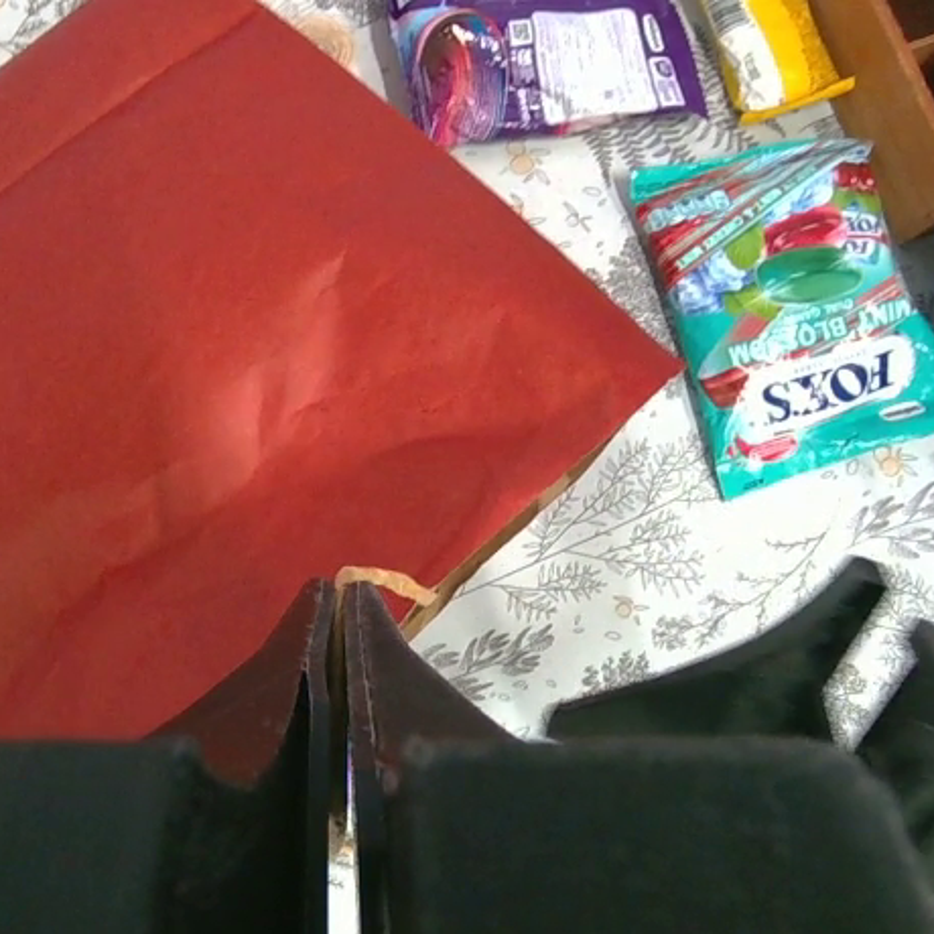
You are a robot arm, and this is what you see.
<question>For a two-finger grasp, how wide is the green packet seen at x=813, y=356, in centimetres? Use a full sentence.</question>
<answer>Measured across, the green packet seen at x=813, y=356 comes to 11.4 centimetres.</answer>
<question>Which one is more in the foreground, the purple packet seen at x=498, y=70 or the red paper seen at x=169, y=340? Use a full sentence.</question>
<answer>Comparing the purple packet seen at x=498, y=70 with the red paper seen at x=169, y=340, the nearer to the camera is the red paper.</answer>
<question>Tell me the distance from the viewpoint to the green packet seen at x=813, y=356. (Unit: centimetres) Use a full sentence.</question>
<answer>The distance between the lens and the green packet seen at x=813, y=356 is 40.0 centimetres.</answer>
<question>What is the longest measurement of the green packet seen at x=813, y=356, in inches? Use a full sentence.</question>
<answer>Measured end to end, the green packet seen at x=813, y=356 is approximately 6.8 inches.</answer>
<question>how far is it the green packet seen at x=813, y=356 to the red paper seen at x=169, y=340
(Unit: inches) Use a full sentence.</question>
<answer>The distance separating the green packet seen at x=813, y=356 and the red paper seen at x=169, y=340 is roughly 12.9 inches.</answer>
